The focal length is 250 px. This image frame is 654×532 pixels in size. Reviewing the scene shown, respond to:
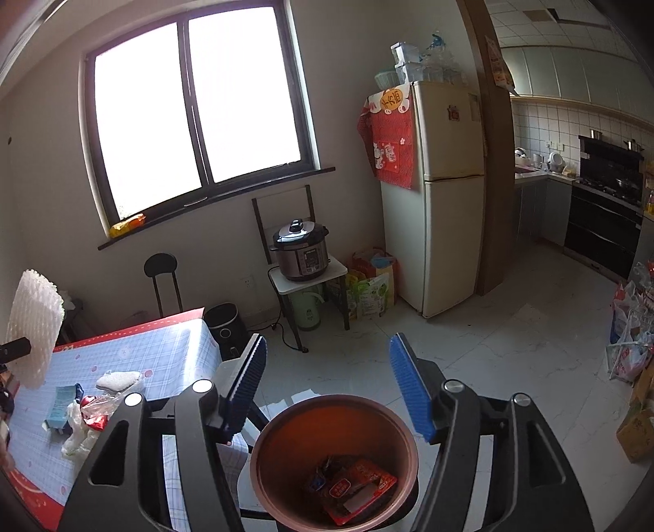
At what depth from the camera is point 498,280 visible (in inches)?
63.12

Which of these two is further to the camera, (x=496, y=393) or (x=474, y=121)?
(x=474, y=121)

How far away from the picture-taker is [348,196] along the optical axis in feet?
5.300

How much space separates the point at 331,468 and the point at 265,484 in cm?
19.4

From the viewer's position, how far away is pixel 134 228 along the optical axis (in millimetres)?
1144

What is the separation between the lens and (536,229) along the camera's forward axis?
1988 mm

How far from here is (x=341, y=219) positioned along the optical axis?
1.667 meters

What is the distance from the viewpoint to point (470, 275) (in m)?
1.472

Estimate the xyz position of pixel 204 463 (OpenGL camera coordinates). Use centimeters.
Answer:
(-3.0, -4.7, -4.3)

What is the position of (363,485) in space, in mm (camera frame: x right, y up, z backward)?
(75, -422, -360)

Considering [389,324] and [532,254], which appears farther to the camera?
[532,254]

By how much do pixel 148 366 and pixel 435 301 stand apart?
1473 millimetres

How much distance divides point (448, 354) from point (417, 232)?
27.65 inches

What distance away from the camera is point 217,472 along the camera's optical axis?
0.138ft

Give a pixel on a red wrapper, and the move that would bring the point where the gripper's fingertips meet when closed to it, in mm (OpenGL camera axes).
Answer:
(360,487), offset (68, -391, -231)

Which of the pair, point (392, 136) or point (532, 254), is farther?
point (532, 254)

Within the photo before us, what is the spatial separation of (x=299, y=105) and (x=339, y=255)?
1.080 m

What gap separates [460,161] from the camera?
1087 mm
